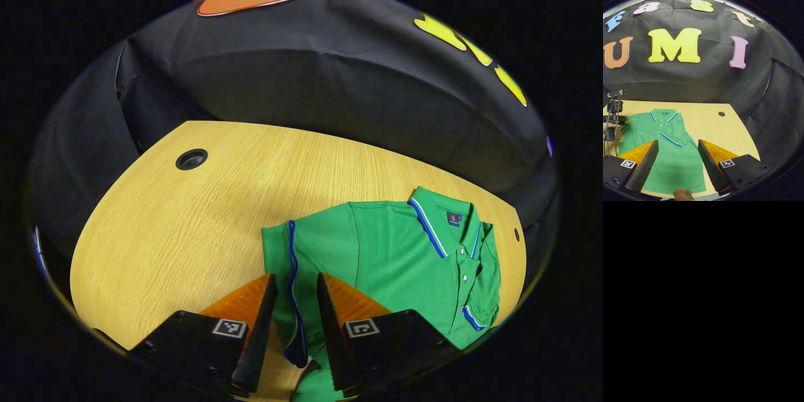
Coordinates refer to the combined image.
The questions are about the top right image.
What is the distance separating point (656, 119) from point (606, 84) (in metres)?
0.630

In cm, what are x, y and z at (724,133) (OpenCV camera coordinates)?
(14.1, 22.2, 50.9)

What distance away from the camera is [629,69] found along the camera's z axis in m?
0.459

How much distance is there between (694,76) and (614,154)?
734 mm

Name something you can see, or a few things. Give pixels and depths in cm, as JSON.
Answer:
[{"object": "shirt", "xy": [665, 161], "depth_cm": 27.2}]

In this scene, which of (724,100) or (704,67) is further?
(724,100)

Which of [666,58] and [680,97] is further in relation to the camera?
[680,97]

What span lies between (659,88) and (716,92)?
45.8 cm

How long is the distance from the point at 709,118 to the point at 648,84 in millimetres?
534

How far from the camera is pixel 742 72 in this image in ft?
2.169

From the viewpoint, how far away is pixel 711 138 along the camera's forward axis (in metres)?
0.459

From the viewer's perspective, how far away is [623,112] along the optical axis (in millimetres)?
453

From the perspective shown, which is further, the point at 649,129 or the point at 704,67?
the point at 704,67

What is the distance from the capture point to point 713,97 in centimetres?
76.1

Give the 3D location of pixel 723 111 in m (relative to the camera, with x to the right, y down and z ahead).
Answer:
(0.173, 0.095, 0.728)

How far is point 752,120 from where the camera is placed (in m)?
0.908

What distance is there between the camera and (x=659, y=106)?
24.40 inches

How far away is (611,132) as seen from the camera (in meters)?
0.176
